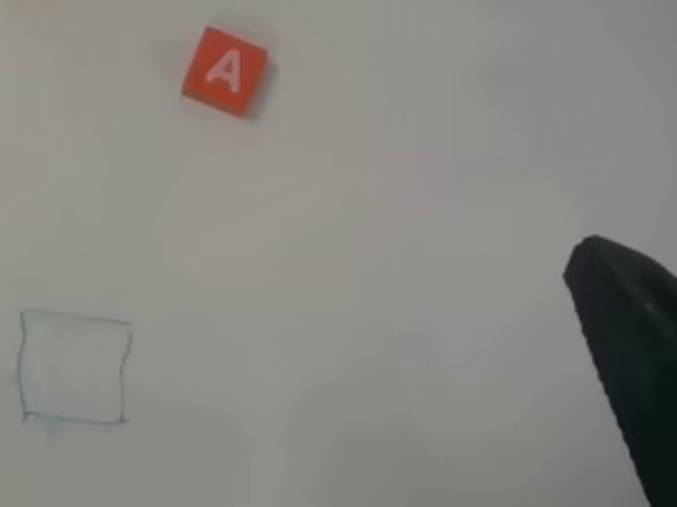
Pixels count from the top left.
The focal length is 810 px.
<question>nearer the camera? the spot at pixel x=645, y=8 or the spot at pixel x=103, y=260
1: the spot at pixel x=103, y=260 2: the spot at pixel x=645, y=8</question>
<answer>1</answer>
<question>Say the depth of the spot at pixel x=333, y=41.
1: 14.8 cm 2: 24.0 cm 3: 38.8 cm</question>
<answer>3</answer>
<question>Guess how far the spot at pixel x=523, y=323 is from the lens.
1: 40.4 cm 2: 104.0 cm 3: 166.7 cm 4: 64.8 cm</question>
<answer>1</answer>
